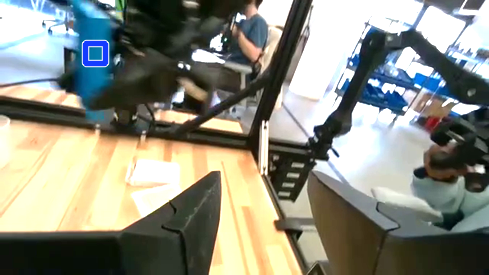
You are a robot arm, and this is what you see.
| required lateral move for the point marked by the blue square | left |
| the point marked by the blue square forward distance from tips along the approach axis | 106 mm |
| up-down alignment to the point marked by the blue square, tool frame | up: 53 mm |
